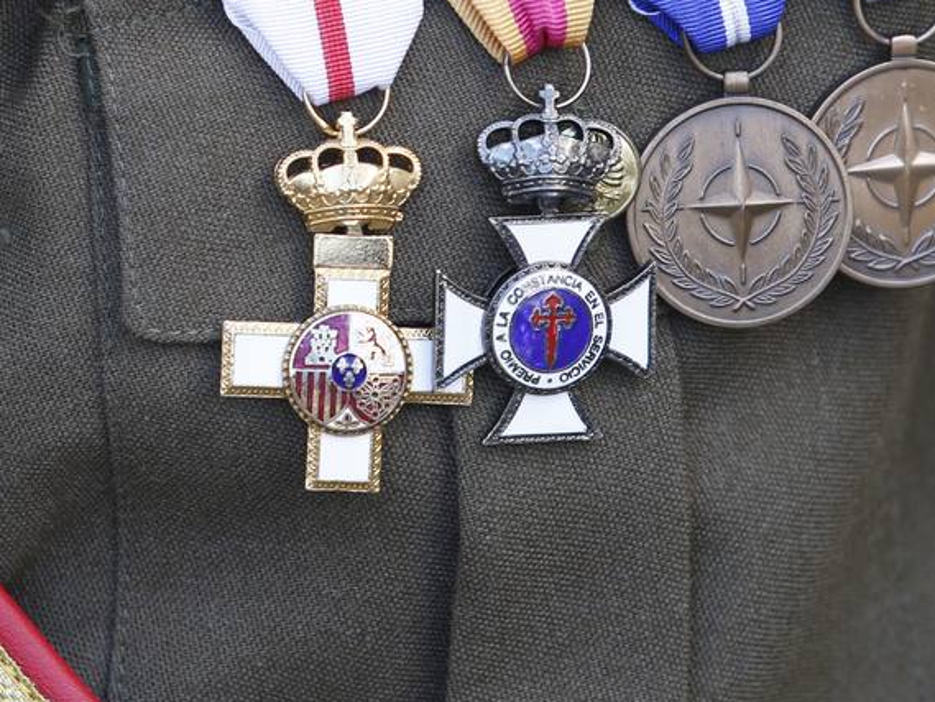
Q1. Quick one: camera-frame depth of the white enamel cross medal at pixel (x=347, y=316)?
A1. 55.4 cm

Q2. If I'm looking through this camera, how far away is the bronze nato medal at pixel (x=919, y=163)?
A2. 57.4 cm

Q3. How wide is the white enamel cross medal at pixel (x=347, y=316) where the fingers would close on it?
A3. 3.9 cm

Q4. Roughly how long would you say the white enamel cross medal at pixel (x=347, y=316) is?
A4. 6.1 cm

